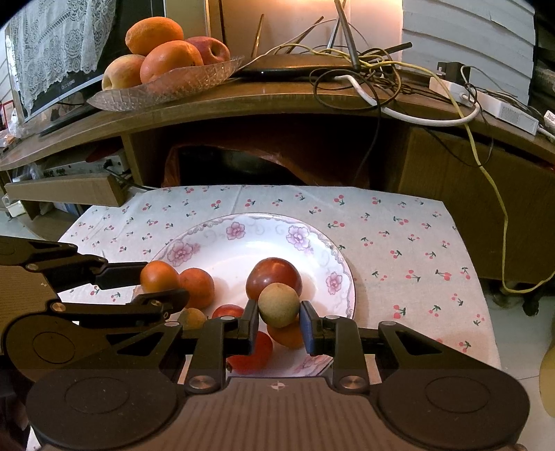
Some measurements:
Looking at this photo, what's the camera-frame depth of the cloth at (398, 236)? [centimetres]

Close to 26.2 cm.

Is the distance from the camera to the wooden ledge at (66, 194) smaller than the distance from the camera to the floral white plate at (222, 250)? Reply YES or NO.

NO

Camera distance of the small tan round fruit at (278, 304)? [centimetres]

The small tan round fruit at (278, 304) sits about 13.6 cm away.

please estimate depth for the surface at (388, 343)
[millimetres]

About 74 mm.

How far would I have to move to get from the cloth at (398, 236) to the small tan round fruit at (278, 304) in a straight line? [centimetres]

~18.7 cm

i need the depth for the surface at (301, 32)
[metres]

About 0.473 m from the camera.

